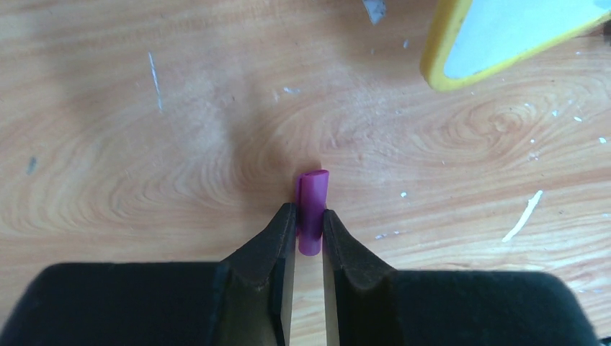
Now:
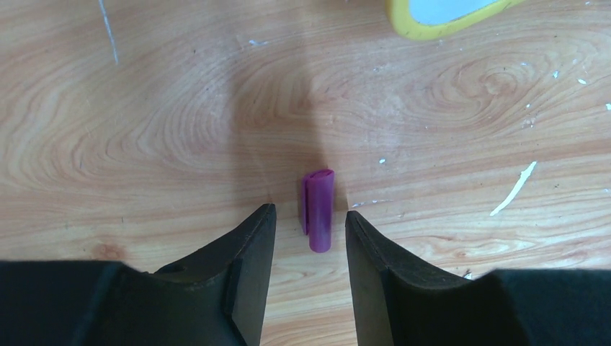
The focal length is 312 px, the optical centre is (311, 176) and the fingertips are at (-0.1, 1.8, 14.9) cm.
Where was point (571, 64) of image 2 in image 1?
[567, 104]
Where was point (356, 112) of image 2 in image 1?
[380, 150]
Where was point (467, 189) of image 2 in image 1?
[481, 217]
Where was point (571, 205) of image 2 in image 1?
[575, 230]
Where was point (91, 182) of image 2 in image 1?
[126, 222]
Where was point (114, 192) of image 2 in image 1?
[148, 232]
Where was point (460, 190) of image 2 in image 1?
[475, 219]
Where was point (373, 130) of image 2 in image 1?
[395, 167]
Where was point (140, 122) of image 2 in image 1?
[178, 164]
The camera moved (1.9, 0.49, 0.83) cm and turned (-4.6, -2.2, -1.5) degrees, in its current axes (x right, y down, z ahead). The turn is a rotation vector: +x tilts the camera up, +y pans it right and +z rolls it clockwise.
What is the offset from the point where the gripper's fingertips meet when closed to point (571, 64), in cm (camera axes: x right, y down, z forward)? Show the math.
Match in image 1: (567, 104)
Lens distortion: small
With the camera's turn undone = (567, 104) rotated by (4.6, 2.2, 1.5) degrees = (596, 81)
Parallax in x = 596 - 571 = 25 px
Pixels from centre = 596 - 311 = 285 px
Depth = (focal length × move right - pixels from centre × move ahead) / parallax = (312 × 1.9 - 285 × 0.83) / 25 = (592.8 - 236.55) / 25 = 356.25 / 25 = 14.2 cm
Right of the camera ≈ 12.0 cm
Down from the camera ≈ -5.2 cm
From the fingertips = (right, down, depth) - fingertips = (12.0, -5.2, 14.2) - (-0.1, 1.8, 14.9) = (12.1, -7.0, -0.7) cm
Would the fingertips close on that exact spot? no
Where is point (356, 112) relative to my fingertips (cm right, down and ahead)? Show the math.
Match in image 1: (380, 150)
Lens distortion: small
With the camera's turn undone = (380, 150) rotated by (4.6, 2.2, 1.5) degrees = (394, 126)
Parallax in x = 394 - 356 = 38 px
Pixels from centre = 394 - 311 = 83 px
Depth = (focal length × move right - pixels from centre × move ahead) / parallax = (312 × 1.9 - 83 × 0.83) / 38 = (592.8 - 68.89) / 38 = 523.91 / 38 = 13.8 cm
Right of the camera = (x - centre x) × depth / focal length = (356 - 311) × 13.8 / 312 = 2.0 cm
Down from the camera = (y - centre y) × depth / focal length = (112 - 176) × 13.8 / 312 = -2.8 cm
From the fingertips = (right, down, depth) - fingertips = (2.0, -2.8, 13.8) - (-0.1, 1.8, 14.9) = (2.1, -4.6, -1.1) cm
Would the fingertips close on that exact spot? no
